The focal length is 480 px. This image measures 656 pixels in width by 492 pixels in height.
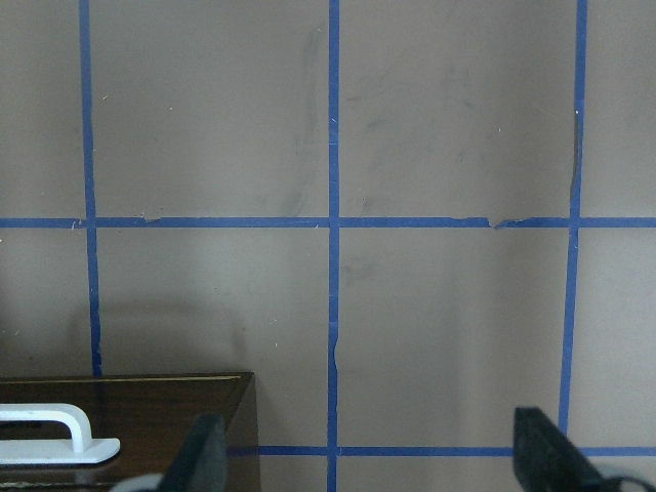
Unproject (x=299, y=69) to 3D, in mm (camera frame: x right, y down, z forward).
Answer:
(-28, -173, 460)

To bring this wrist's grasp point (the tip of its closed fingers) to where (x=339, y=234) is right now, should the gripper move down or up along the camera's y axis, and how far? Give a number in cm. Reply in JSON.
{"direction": "up", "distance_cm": 7.1}

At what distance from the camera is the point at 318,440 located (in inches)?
19.44

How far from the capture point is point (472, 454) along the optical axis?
0.494m

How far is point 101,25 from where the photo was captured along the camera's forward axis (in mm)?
458

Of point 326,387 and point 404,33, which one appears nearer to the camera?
point 404,33

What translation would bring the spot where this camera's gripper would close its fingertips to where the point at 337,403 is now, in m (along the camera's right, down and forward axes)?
(-0.004, 0.102, 0.330)

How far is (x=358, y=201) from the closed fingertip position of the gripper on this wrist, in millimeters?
328

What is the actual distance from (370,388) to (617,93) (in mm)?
379

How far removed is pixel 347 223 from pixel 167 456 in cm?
25.6

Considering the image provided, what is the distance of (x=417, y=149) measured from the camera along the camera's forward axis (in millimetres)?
466

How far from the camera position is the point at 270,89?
46.2 cm

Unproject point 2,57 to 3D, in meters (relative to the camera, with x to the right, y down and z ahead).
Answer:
(-0.319, -0.186, 0.462)

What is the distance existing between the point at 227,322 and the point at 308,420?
132 mm

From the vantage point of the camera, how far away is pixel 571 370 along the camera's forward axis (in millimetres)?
485

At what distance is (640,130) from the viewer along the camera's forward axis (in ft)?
1.515

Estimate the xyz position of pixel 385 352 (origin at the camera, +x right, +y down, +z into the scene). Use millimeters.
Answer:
(58, 106, 485)

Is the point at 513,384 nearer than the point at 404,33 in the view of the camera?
No

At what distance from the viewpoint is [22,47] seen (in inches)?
18.13

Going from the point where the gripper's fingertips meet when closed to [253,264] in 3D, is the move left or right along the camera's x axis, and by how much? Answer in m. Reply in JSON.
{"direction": "left", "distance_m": 0.088}

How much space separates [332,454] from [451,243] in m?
0.250

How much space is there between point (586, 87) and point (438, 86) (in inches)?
5.65

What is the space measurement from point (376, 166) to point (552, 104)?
18.1 cm

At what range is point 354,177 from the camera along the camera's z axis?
469 millimetres
